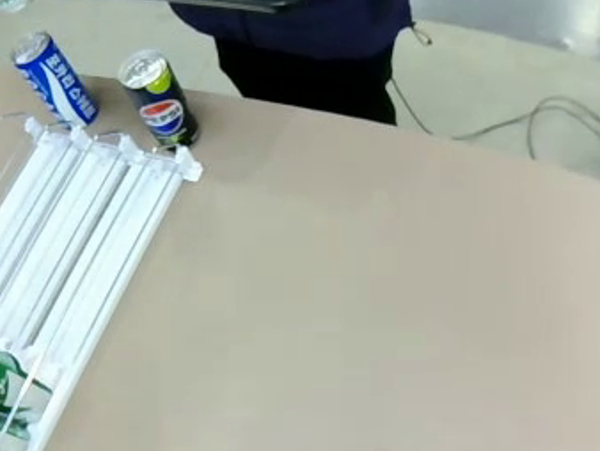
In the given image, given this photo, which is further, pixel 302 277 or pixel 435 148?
pixel 435 148

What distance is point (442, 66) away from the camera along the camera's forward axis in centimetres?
184.5

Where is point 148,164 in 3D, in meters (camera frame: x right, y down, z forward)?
(-0.165, -0.069, 0.695)

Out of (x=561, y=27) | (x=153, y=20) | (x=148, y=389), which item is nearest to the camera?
(x=148, y=389)

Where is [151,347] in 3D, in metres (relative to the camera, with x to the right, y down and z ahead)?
(-0.140, 0.115, 0.596)

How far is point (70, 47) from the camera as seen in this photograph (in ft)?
7.257

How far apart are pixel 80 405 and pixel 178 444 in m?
0.111

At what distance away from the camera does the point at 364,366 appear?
1.809ft

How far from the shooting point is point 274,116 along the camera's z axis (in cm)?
70.1

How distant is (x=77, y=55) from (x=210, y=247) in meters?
1.806

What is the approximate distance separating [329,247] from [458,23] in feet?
5.011

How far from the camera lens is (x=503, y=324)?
1.797 ft

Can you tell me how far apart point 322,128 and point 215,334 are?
0.804ft

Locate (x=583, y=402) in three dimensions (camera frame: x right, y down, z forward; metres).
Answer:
(0.245, 0.142, 0.502)

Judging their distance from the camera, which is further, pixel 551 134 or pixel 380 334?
pixel 551 134

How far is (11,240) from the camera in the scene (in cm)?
68.6

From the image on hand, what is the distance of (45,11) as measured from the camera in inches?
92.91

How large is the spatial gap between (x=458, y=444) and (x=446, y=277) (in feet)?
0.493

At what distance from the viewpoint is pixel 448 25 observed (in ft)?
6.295

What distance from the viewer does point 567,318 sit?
0.539 m

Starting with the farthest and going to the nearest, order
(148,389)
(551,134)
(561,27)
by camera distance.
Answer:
(561,27)
(551,134)
(148,389)

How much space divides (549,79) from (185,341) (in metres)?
1.530

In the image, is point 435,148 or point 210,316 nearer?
point 210,316
